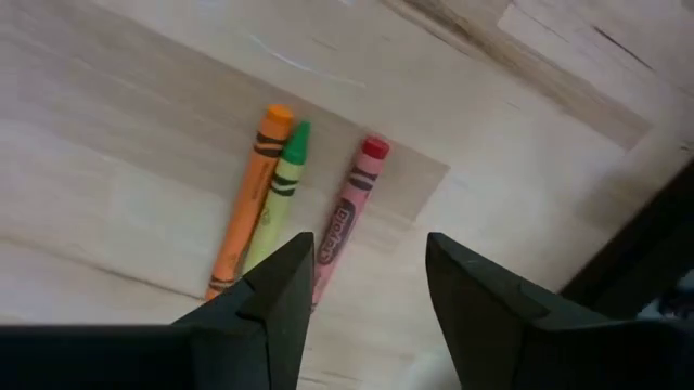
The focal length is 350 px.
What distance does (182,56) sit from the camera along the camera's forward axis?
0.109 meters

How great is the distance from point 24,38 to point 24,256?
3.63 inches

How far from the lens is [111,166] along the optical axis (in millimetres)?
127

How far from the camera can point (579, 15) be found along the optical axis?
0.331 feet

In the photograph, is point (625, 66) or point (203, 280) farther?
point (203, 280)

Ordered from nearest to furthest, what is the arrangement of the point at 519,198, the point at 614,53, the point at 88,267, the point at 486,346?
the point at 486,346 < the point at 614,53 < the point at 519,198 < the point at 88,267

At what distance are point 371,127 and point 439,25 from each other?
0.037 meters

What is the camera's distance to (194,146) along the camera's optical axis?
12.3cm

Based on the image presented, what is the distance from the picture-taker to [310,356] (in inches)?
6.76

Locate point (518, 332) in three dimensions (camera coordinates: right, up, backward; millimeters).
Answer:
(30, -24, -62)

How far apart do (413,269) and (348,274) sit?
2.7cm

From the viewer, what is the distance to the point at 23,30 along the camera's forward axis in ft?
0.349

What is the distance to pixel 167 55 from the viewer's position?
0.358 ft

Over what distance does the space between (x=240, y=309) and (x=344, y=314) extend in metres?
0.103

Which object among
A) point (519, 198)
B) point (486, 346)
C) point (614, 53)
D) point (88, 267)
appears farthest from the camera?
point (88, 267)

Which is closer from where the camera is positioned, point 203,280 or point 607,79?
point 607,79

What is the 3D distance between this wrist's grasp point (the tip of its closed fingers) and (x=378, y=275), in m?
0.041

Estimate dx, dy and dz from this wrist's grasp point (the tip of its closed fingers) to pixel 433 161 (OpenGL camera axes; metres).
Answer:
(0.019, 0.030, -0.014)

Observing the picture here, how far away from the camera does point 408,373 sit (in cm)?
17.5

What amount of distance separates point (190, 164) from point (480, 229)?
111 mm

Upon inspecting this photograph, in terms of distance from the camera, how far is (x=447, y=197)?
0.129m

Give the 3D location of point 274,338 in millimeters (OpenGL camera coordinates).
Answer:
(-13, -25, -62)

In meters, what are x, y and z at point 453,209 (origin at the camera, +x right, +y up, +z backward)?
(0.039, -0.005, -0.131)

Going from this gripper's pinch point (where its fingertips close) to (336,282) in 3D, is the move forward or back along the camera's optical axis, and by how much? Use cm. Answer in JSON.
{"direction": "forward", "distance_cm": 4.0}

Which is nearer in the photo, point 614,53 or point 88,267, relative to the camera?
point 614,53

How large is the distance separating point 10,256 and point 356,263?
0.146 m

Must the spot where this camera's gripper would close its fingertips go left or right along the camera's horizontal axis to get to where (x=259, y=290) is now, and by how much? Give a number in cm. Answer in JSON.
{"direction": "left", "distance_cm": 2.8}
